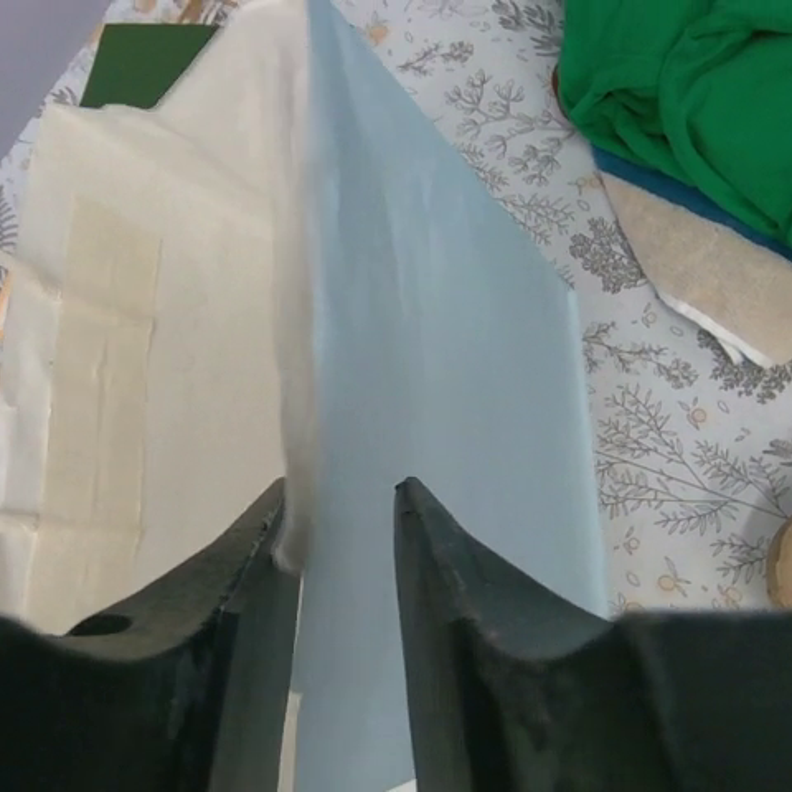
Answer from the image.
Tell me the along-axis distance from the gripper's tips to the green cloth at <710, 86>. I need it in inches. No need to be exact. about 11 in
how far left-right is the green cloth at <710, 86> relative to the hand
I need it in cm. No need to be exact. 18 cm right
